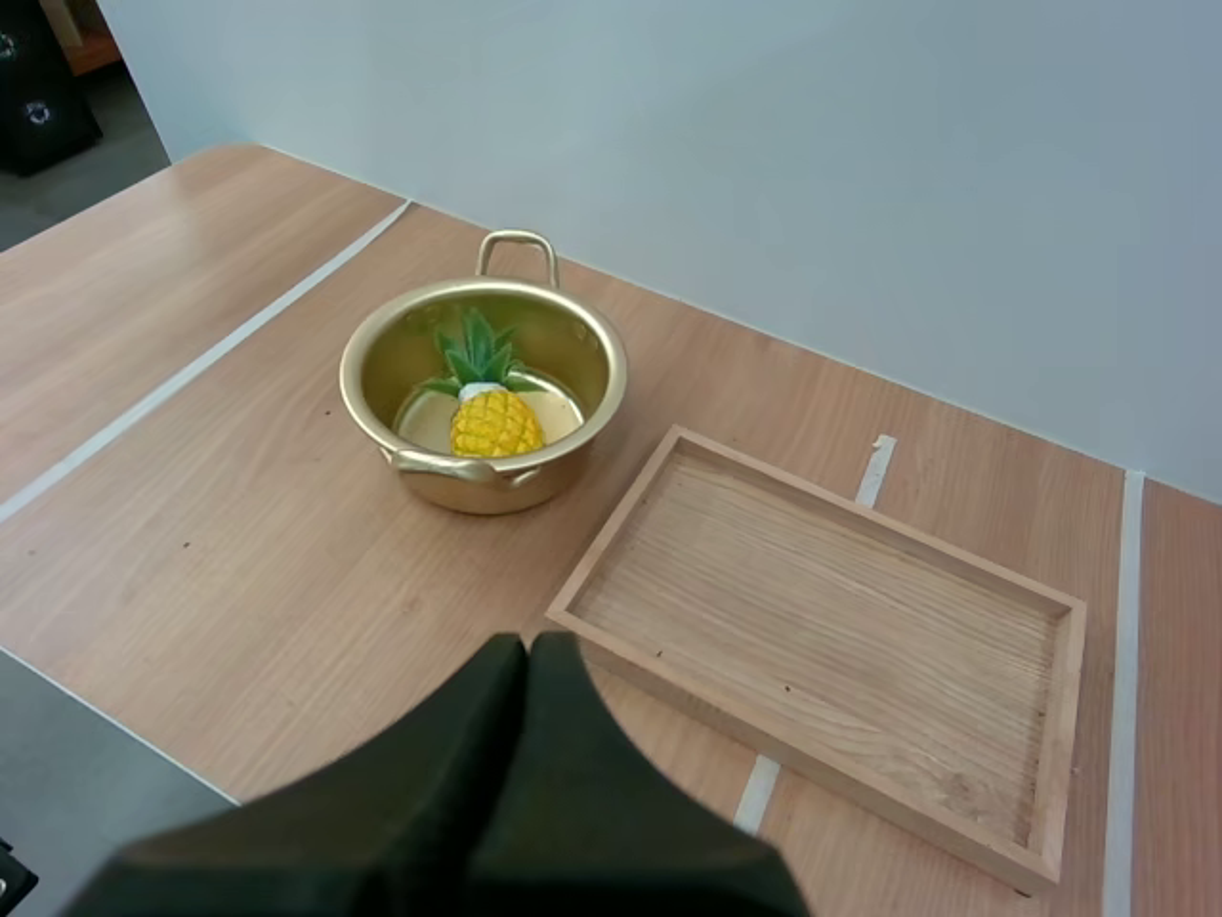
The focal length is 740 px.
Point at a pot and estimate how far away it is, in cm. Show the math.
Position in the image: (569, 348)
Opposite edges: (420, 289), (567, 484)
Size in the image = √((567 − 420)² + (484 − 289)²) = 244 px
Actual size ≈ 15.9 cm
Distance from the camera = focal length × actual size ÷ size in the image = 740 × 15.9 ÷ 244 = 48.2 cm
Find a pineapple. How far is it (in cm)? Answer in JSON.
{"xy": [493, 425], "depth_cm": 42.5}
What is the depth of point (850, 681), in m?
0.389
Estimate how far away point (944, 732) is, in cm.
37.4
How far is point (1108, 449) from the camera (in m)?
0.511
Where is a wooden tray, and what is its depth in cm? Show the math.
Position in the image: (898, 667)
Opposite edges: (614, 515), (1070, 756)
Size in the image = √((1070 − 614)² + (756 − 515)²) = 516 px
Actual size ≈ 25.9 cm
Distance from the camera = focal length × actual size ÷ size in the image = 740 × 25.9 ÷ 516 = 37.1 cm
